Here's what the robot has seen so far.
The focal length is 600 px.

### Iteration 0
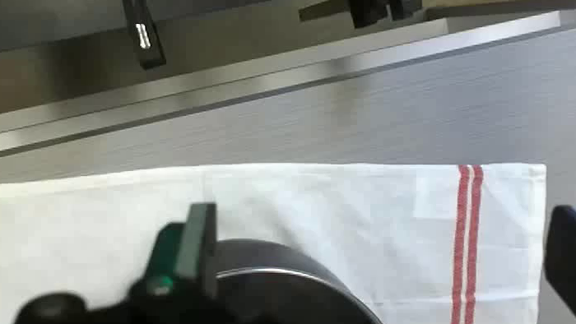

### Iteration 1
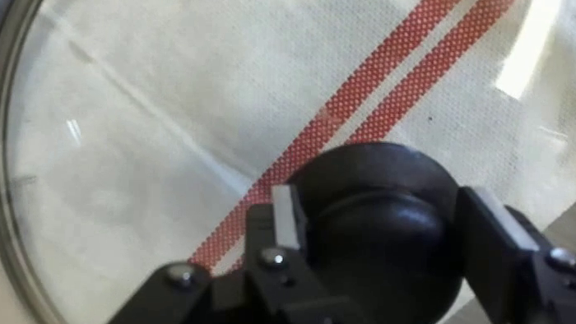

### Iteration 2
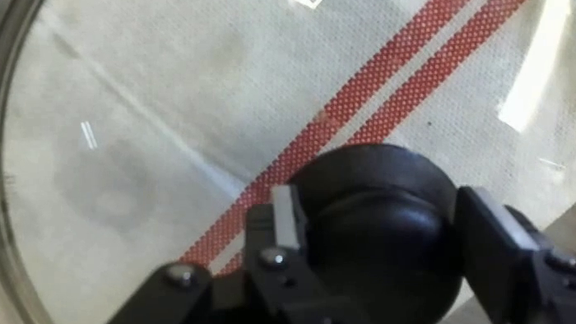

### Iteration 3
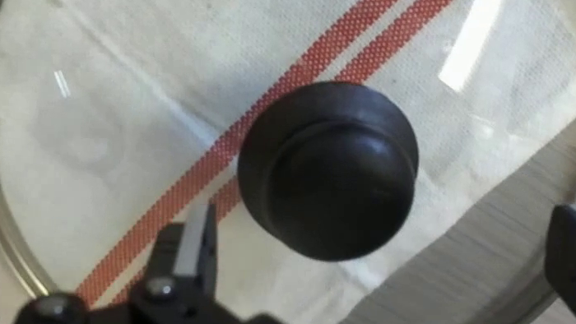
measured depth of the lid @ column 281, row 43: 217 mm
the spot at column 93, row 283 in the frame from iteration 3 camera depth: 242 mm
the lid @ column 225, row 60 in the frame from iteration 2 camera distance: 201 mm
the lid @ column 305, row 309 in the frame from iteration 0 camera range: 457 mm
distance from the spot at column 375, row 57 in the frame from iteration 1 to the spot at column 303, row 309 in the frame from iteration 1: 128 mm
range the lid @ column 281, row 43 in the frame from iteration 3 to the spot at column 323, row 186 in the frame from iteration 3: 70 mm
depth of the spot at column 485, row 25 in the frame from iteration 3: 224 mm
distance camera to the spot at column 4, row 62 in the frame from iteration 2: 194 mm
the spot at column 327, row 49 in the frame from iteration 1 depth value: 210 mm
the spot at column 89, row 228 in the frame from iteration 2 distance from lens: 215 mm
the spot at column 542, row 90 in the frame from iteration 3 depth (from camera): 235 mm
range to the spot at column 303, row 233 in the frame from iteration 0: 564 mm
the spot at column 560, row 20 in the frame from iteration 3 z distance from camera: 225 mm
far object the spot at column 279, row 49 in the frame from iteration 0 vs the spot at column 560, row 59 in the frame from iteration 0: the spot at column 279, row 49 in the frame from iteration 0
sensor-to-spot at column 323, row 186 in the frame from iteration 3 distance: 169 mm
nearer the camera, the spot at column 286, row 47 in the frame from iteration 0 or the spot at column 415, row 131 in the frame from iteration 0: the spot at column 415, row 131 in the frame from iteration 0
